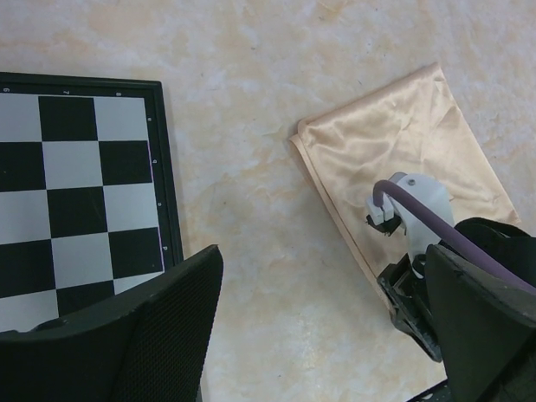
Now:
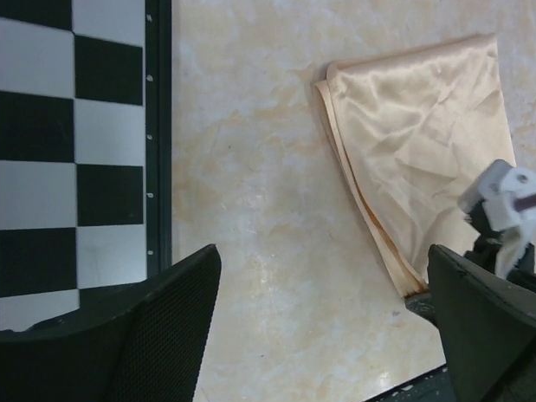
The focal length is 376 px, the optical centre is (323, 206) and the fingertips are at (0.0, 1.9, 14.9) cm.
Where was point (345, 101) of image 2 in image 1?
[316, 147]
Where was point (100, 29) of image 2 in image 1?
[116, 135]
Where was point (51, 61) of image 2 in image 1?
[85, 162]
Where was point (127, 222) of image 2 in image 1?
[151, 271]
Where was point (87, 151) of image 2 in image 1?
[114, 222]
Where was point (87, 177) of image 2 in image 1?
[116, 241]
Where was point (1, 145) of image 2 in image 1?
[55, 227]
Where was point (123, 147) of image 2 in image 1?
[141, 215]
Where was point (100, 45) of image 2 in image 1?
[116, 145]
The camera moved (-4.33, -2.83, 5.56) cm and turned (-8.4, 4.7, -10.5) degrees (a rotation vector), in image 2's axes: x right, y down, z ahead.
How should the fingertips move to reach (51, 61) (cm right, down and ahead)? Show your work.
Match in image 1: (85, 162)
Lens distortion: too large to triangulate
Depth by eye: about 19.8 cm
Right of the camera: about -14.6 cm
Down from the camera: about -7.8 cm
From the fingertips = (right, down, depth) - fingertips = (-14.6, -7.8, 19.8) - (0.0, 1.9, 14.9) = (-14.6, -9.7, 4.9) cm
Would closing now pinch that exact spot? no
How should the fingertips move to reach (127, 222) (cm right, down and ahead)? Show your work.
Match in image 1: (151, 271)
Lens distortion: small
Without the rotation = (151, 271) rotated by (8.4, -4.7, 10.5) degrees = (110, 181)
Disparity in y = 181 - 222 = -41 px
Pixels from centre = 181 - 206 = -25 px
Depth = (focal length * move down - pixels from centre * move ahead) / disparity = (376 * (-2.83) - (-25) * 5.56) / (-41) = (-1064.08 - (-139)) / (-41) = -925.08 / (-41) = 22.6 cm
Right of the camera: about -12.0 cm
Down from the camera: about 1.0 cm
From the fingertips = (right, down, depth) - fingertips = (-12.0, 1.0, 22.6) - (0.0, 1.9, 14.9) = (-12.0, -0.9, 7.7) cm
Would closing now pinch that exact spot? no
